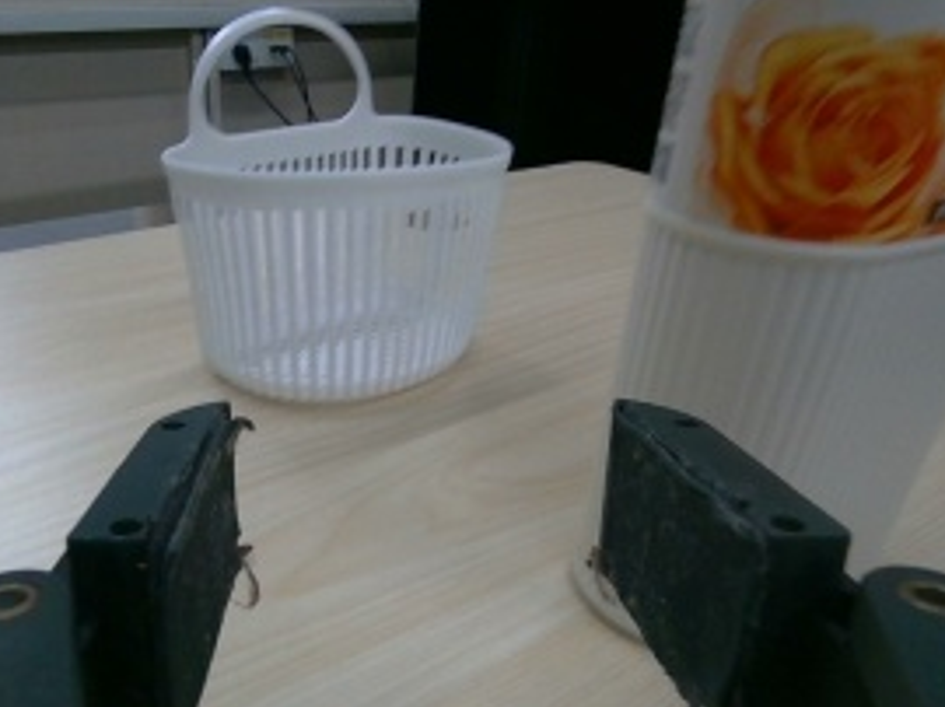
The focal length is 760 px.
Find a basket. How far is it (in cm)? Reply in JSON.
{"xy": [334, 215], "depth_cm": 27.2}
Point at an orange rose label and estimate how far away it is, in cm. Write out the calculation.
Position in the image: (824, 138)
Endpoints: (834, 29), (834, 239)
Apparent span = 239 - 29 = 210 px
Real span ≈ 3.7 cm
Depth = focal length × real span / apparent span = 760 × 3.7 / 210 = 13.4 cm
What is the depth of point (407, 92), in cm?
191.0
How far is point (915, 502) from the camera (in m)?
0.28
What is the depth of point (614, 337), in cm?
39.9
